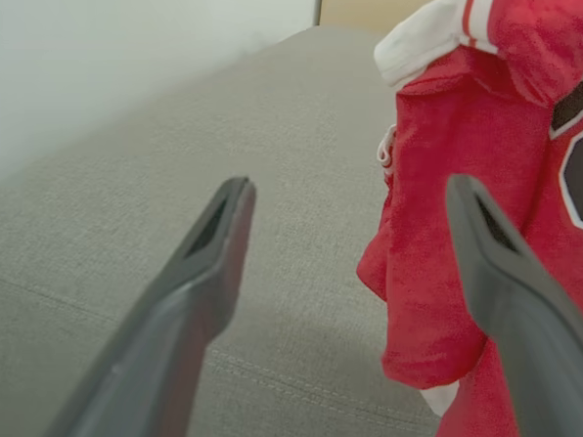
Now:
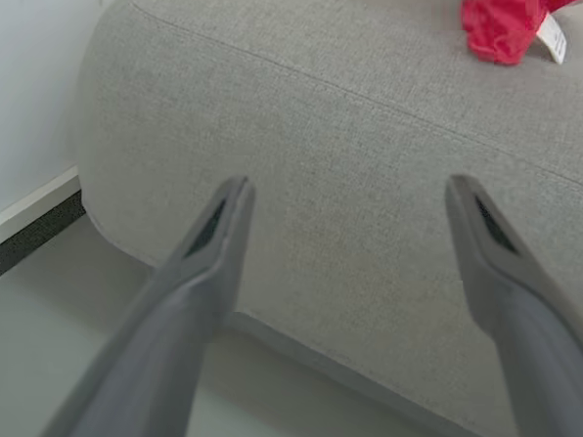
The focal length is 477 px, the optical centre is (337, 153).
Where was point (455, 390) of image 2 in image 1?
out of view
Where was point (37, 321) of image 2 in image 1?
out of view
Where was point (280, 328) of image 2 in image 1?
out of view
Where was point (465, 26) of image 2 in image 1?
hidden
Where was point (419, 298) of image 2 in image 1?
out of view
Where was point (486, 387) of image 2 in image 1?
out of view
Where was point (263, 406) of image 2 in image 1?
out of view
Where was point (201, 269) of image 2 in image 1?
on the gripper
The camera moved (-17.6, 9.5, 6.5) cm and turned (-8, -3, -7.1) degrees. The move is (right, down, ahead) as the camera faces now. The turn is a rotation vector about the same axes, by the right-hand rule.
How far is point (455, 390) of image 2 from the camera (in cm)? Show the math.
Match in image 1: out of view, so can't triangulate
Estimated depth ≈ 35.1 cm
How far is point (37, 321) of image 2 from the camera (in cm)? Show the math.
Match in image 1: out of view, so can't triangulate
Estimated depth ≈ 48.0 cm
